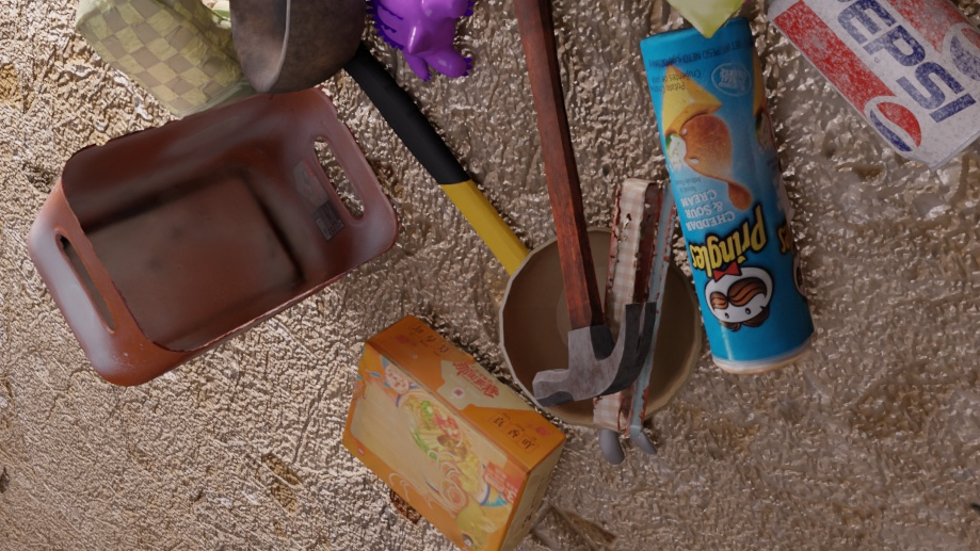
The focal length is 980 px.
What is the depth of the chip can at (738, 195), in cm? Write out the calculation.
Edge pixels: (693, 28), (768, 371)
Real span across the view ≈ 23.3 cm
Span in pixels = √((768 − 693)² + (371 − 28)²) = 351 px
Distance from the camera = focal length × real span / span in pixels = 980 × 23.3 / 351 = 65.1 cm
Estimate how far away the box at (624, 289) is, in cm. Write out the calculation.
Edge pixels: (649, 181), (619, 433)
Real span across the view ≈ 18.1 cm
Span in pixels = √((649 − 619)² + (433 − 181)²) = 254 px
Distance from the camera = focal length × real span / span in pixels = 980 × 18.1 / 254 = 69.8 cm
